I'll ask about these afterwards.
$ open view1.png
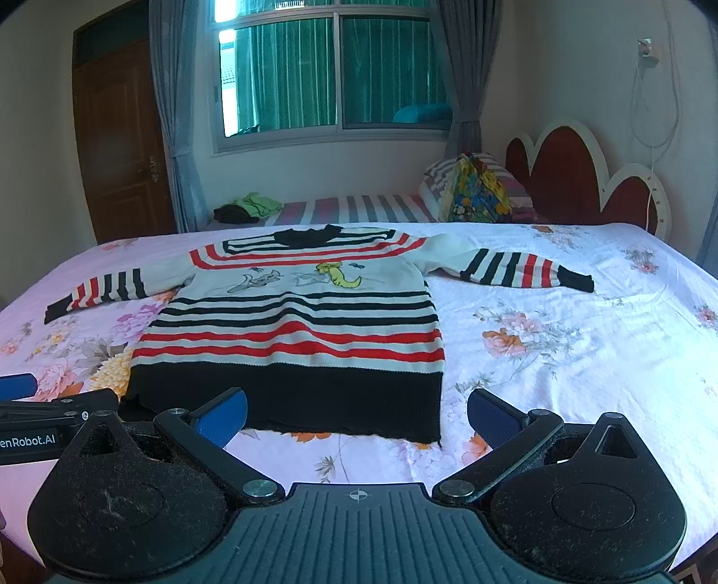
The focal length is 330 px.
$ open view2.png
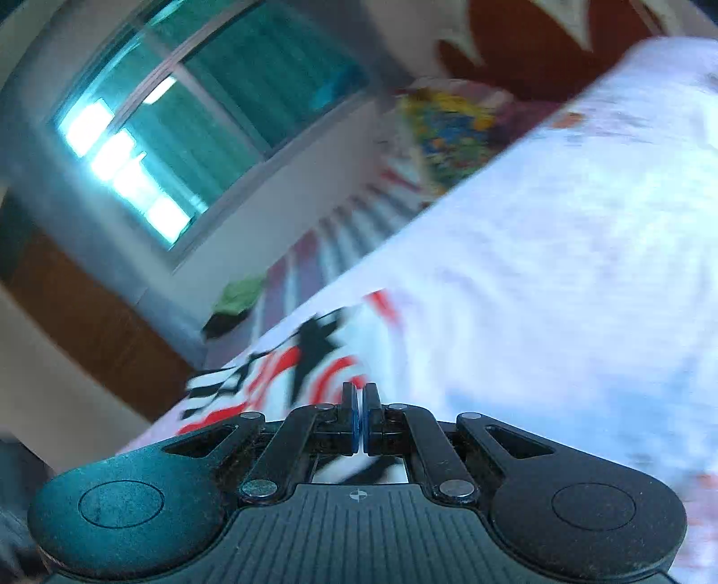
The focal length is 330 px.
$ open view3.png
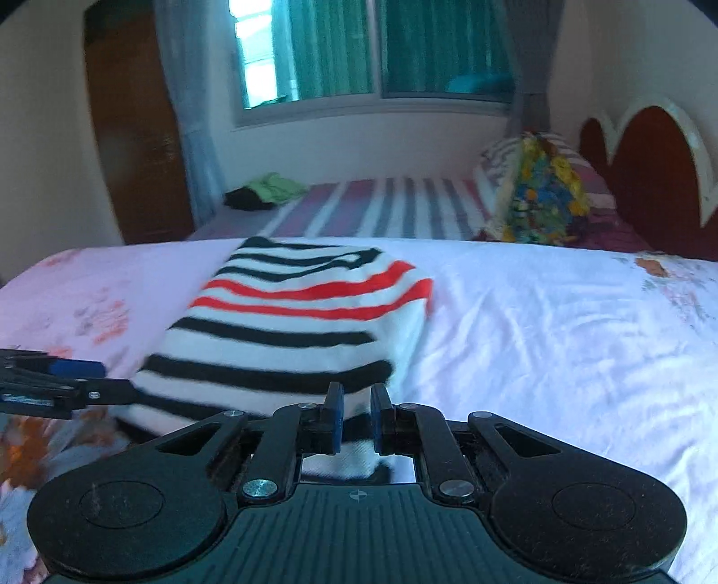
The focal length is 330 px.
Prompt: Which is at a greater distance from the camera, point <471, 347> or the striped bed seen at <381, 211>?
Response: striped bed seen at <381, 211>

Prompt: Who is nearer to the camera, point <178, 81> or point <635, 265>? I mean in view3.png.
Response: point <635, 265>

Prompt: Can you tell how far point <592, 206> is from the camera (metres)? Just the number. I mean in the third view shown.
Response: 0.95

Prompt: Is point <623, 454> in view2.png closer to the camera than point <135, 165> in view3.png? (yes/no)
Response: yes

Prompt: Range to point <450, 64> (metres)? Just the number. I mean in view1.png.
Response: 1.61

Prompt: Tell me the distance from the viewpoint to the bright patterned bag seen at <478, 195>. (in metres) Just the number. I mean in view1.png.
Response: 1.49

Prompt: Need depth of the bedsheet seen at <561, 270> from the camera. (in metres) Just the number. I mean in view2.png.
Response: 0.23

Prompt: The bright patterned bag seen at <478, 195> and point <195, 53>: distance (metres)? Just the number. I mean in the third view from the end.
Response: 1.99

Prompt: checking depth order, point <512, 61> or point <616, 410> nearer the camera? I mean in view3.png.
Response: point <616, 410>

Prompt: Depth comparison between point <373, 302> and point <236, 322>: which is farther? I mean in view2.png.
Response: point <236, 322>

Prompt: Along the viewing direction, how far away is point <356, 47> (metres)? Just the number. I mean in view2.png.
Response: 1.32

